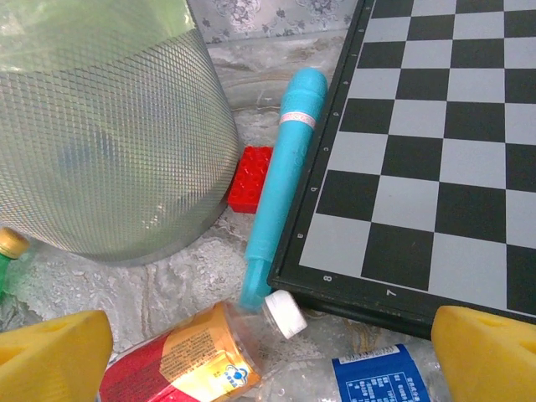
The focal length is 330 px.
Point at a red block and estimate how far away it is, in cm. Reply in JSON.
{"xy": [246, 188], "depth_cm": 29.4}
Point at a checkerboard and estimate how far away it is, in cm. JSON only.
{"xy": [415, 215], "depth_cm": 21.8}
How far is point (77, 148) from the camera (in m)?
0.180
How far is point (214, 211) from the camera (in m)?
0.301
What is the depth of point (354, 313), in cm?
22.4
